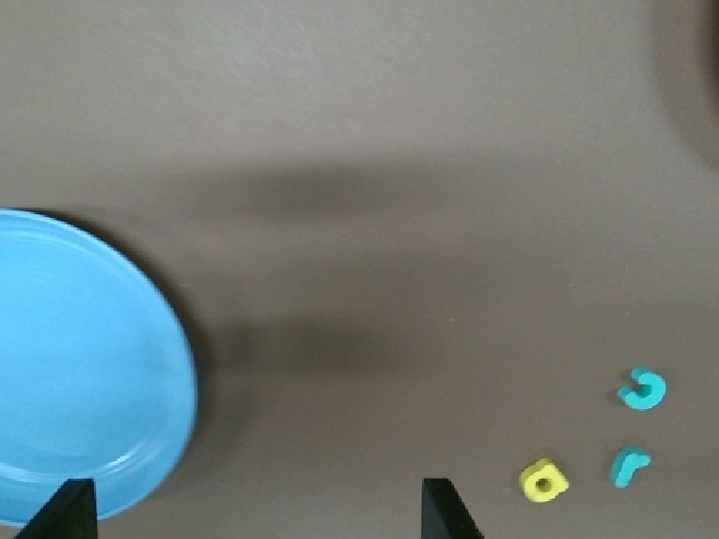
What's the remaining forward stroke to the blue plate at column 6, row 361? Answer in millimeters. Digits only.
163
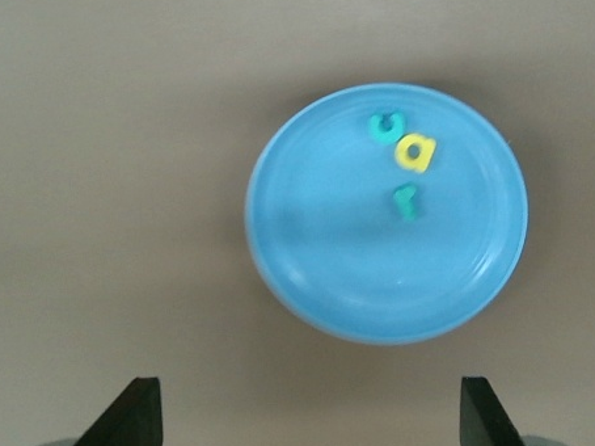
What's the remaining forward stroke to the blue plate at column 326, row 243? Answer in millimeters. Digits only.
224
